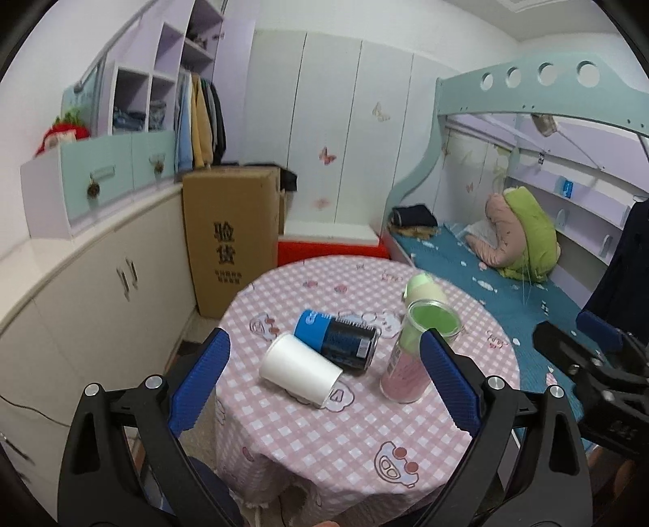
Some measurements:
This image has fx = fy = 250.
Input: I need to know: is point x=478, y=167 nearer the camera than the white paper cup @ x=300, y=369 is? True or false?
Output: False
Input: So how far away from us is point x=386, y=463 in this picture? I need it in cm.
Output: Approximately 20.9 centimeters
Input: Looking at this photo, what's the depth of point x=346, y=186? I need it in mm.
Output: Approximately 1779 millimeters
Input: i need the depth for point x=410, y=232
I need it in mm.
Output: Approximately 1643 millimeters
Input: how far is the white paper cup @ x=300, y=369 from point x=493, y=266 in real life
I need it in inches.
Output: Approximately 61.5 inches
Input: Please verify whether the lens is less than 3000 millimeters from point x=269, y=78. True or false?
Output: True
